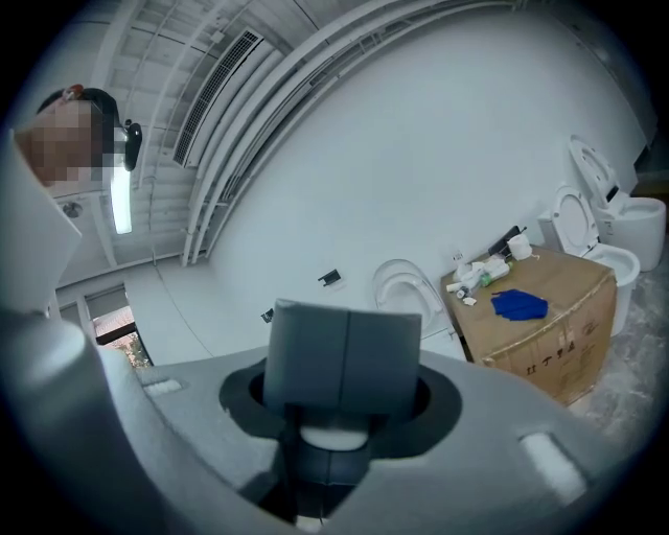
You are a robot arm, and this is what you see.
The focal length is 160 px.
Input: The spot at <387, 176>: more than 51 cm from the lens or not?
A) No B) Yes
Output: B
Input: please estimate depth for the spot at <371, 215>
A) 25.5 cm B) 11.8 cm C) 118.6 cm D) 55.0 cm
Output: C
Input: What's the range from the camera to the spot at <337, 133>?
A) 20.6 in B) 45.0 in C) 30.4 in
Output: B
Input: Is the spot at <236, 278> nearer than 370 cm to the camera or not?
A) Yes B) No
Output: A
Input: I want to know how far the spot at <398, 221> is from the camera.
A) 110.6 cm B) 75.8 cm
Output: A
